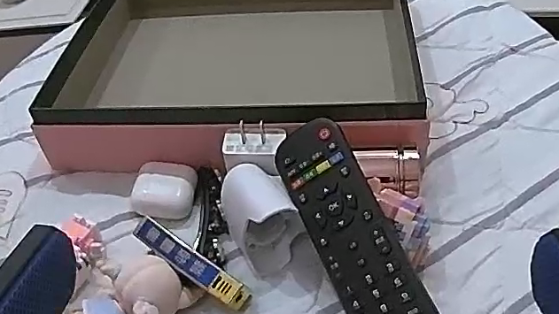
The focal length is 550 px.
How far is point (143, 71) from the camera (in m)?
0.482
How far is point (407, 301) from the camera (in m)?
0.258
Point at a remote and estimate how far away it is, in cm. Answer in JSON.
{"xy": [360, 251], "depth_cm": 27.9}
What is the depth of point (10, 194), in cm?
36.8
